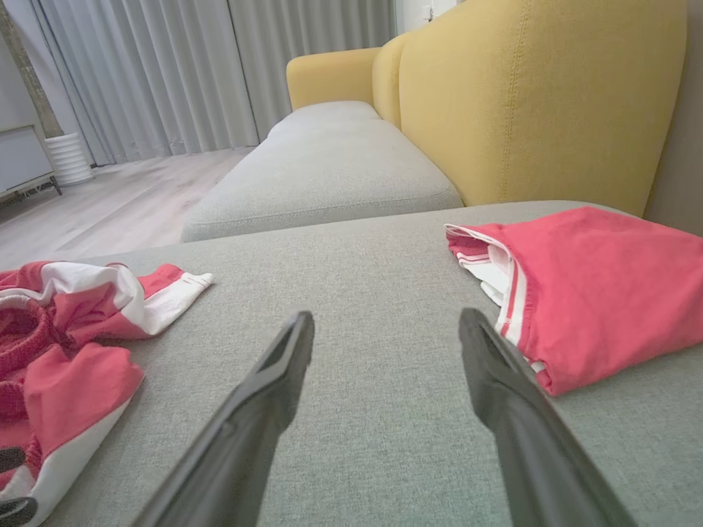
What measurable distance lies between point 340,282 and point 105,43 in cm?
416.9

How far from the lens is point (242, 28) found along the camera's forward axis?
3392 mm

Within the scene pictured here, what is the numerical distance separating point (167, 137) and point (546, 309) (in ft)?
13.771

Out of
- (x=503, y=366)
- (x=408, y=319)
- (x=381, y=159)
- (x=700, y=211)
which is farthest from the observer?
(x=381, y=159)

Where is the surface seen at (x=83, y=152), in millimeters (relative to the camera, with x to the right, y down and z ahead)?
(-2228, -919, 3206)

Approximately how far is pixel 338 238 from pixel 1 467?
0.323m

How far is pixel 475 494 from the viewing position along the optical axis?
0.160m

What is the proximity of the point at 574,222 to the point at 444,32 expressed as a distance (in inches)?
29.49

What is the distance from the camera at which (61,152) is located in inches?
117.76

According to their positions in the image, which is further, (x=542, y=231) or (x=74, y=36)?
(x=74, y=36)

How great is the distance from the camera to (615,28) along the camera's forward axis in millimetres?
503

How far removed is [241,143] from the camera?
381.1 cm

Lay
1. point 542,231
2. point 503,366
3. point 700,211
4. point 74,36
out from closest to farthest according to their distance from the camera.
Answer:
point 503,366 < point 542,231 < point 700,211 < point 74,36

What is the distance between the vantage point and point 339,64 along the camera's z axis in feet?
8.808

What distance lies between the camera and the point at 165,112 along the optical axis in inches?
143.42

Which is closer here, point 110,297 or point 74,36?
point 110,297

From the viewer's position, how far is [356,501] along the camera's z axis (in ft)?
0.544

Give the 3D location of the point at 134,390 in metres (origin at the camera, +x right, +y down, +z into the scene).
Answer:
(-0.136, 0.080, 0.229)

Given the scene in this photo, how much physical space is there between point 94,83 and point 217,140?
111.6cm

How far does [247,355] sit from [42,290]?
6.27 inches

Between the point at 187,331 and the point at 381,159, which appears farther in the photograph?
the point at 381,159

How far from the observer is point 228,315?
0.987 ft

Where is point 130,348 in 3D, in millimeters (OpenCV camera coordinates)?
(-166, 64, 279)
